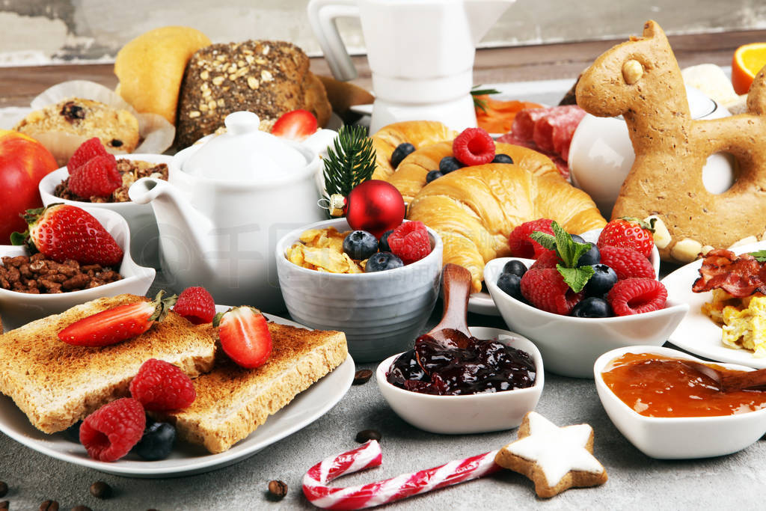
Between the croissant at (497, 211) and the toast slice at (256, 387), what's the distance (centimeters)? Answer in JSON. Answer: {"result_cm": 27.6}
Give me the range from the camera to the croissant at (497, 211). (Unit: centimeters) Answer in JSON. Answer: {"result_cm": 89.3}
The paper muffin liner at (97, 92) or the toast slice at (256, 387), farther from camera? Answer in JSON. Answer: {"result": "paper muffin liner"}
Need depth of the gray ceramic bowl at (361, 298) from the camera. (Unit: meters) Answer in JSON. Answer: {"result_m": 0.773}
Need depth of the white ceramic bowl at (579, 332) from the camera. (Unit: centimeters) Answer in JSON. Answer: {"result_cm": 75.3}
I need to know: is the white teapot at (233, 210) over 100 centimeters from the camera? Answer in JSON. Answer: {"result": false}
